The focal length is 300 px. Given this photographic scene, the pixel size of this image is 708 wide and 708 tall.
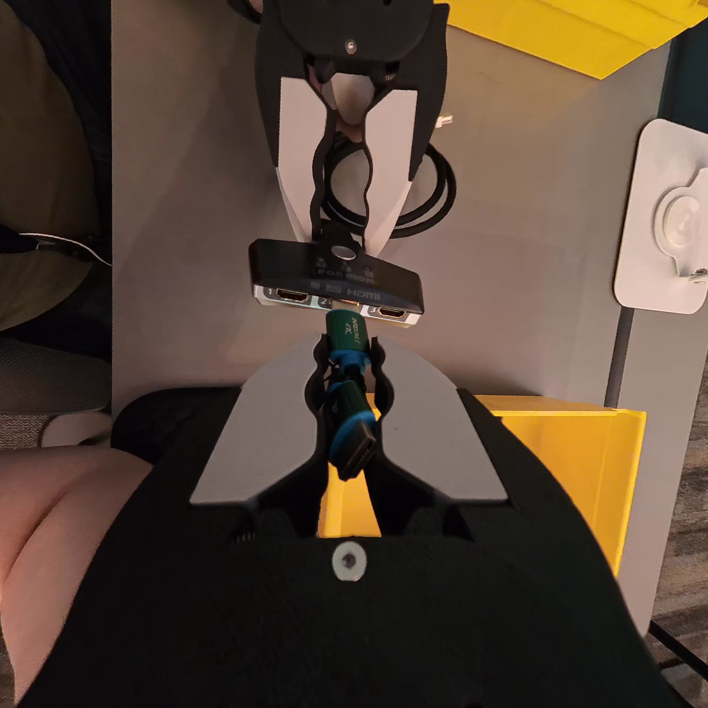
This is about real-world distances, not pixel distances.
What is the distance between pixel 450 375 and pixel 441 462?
0.949 feet

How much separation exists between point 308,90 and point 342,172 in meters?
0.14

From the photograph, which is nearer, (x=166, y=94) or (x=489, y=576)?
(x=489, y=576)

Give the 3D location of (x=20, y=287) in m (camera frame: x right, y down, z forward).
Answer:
(-0.326, -0.065, 0.290)

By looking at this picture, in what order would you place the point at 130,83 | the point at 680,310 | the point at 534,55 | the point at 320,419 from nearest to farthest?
1. the point at 320,419
2. the point at 130,83
3. the point at 534,55
4. the point at 680,310

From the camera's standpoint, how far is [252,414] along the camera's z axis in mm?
85

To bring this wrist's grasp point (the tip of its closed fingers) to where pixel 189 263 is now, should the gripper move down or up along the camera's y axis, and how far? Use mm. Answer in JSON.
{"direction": "up", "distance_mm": 75}

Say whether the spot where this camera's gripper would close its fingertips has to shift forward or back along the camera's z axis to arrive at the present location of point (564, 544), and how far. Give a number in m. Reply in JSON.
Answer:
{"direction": "back", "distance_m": 0.089}

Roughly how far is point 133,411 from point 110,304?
194 millimetres

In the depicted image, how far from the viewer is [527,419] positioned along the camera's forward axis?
375mm

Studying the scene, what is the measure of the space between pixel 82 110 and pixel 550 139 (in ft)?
1.70

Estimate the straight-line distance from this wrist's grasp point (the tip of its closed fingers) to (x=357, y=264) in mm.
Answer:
48

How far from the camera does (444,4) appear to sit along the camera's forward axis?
13.9cm

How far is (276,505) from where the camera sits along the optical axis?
0.216ft

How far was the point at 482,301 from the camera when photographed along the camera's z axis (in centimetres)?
34.4

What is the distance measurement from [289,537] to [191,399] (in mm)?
254

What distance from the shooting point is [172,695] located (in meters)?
0.04

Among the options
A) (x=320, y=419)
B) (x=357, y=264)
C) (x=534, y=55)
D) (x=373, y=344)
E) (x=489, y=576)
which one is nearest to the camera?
(x=489, y=576)

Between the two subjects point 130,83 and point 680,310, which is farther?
point 680,310

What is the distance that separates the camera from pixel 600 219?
1.200 feet

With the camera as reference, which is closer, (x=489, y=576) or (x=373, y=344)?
(x=489, y=576)

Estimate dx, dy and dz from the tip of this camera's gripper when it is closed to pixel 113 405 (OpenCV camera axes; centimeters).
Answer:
(-21.7, 5.4, 12.4)

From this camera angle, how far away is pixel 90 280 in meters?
0.36

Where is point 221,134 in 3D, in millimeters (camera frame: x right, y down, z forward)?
(-117, -195, 264)

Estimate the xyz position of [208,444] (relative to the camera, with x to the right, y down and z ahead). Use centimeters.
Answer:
(-3.7, 2.3, 7.6)

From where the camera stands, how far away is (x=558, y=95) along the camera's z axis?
1.089 feet

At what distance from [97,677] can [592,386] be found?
0.50 metres
